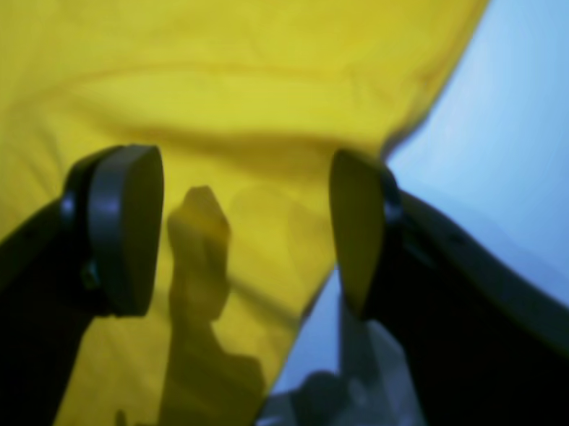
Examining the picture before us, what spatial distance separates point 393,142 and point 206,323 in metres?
0.093

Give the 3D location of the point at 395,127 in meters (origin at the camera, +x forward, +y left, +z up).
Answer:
(0.129, -0.034, 0.027)

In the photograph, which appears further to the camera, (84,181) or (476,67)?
(476,67)

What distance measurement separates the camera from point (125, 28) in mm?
158

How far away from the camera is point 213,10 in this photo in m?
0.147

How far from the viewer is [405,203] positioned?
9.0 centimetres

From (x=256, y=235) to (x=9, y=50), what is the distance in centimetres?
15.4

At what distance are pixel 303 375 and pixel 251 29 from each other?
0.411ft

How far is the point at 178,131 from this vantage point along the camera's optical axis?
0.148 m

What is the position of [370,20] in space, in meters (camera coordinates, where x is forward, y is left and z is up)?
(0.133, -0.028, 0.063)

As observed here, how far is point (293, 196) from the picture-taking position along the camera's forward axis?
142mm

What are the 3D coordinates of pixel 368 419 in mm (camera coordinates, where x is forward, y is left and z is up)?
(134, -27, -67)

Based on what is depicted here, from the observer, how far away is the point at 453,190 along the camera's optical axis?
0.126 metres

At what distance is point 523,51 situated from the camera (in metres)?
0.120

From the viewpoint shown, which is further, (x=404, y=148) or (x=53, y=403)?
(x=404, y=148)

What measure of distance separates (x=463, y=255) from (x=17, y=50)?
20.7cm

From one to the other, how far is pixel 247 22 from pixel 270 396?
136mm

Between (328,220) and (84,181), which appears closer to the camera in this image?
(84,181)

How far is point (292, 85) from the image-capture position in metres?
0.138

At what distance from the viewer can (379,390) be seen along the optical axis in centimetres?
13.3
